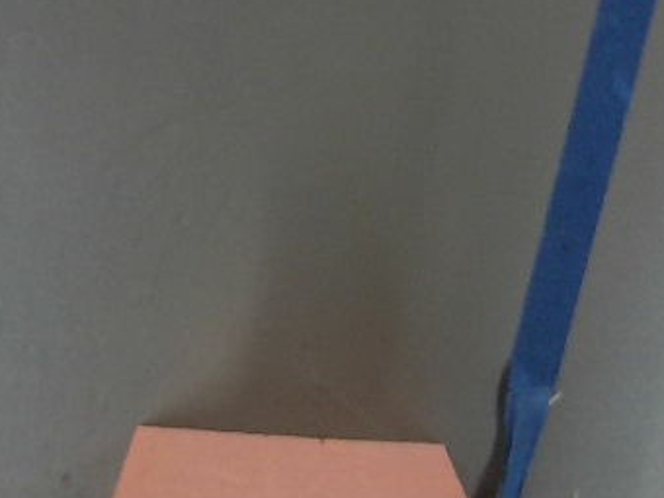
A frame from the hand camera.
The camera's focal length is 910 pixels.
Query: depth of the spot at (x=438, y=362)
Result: The depth is 7.1 inches.
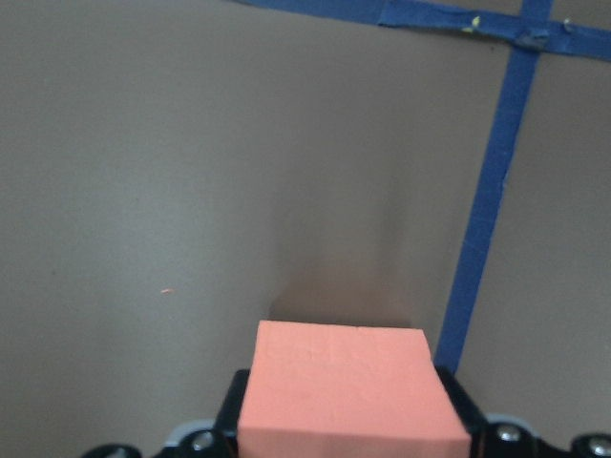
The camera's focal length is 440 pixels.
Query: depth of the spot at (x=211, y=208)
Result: The depth is 6.3 inches.
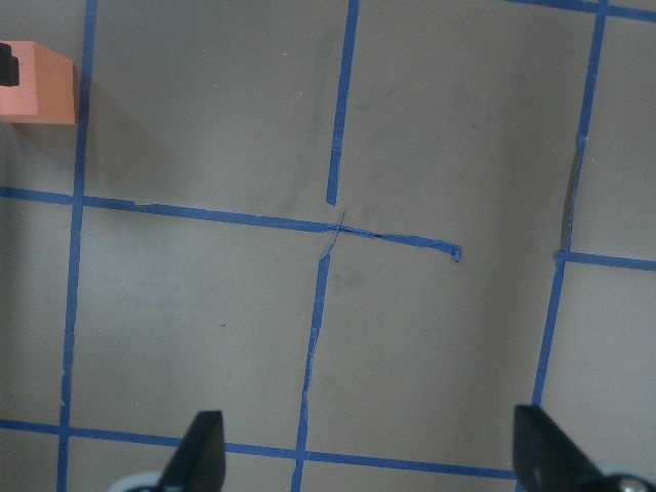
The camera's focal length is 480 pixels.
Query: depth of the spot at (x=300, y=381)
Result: The depth is 19.4 inches.
